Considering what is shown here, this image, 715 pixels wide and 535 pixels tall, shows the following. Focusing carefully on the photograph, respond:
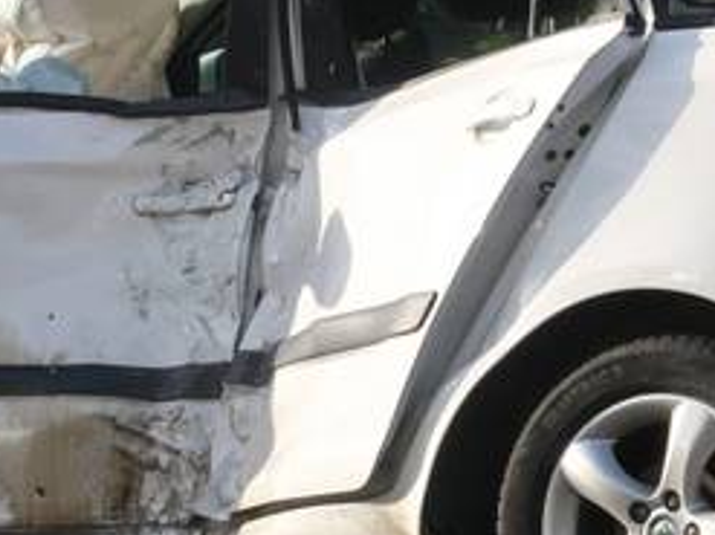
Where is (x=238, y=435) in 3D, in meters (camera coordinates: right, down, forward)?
(-0.22, 0.30, 12.64)

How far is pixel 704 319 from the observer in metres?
11.8

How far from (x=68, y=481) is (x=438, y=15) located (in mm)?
1102

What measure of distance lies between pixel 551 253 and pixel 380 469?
551mm

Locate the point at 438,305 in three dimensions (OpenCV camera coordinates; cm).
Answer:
(14, 7, 1217)

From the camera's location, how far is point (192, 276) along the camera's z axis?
41.9 feet

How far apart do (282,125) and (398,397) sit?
2.76 ft

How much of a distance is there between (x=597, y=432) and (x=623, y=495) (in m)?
0.13

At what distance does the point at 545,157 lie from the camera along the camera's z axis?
12053 millimetres

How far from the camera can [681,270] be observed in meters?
11.7

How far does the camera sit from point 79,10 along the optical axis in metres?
13.7

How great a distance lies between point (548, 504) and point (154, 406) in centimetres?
103

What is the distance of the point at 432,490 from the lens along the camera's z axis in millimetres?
12225

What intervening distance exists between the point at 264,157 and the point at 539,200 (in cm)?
92

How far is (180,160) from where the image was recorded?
1292cm

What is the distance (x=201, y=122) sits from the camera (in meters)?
13.0

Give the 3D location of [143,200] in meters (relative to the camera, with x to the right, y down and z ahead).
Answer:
(-0.40, -0.12, 12.89)

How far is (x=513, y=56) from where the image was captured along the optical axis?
40.7 ft
